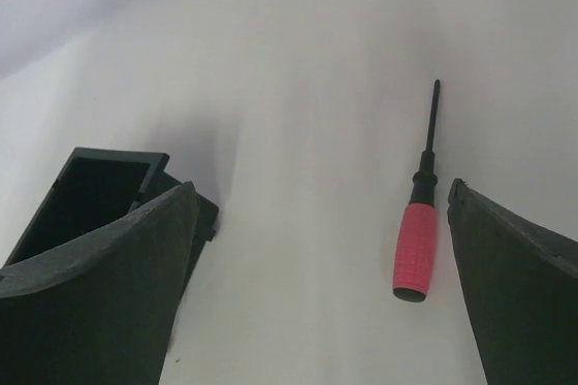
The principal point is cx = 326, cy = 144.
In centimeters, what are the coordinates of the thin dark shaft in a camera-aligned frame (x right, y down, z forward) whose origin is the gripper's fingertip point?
[7.4, -4.0, 15.2]
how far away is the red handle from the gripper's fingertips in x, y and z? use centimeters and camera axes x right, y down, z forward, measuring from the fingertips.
[5.1, 4.0, 9.7]
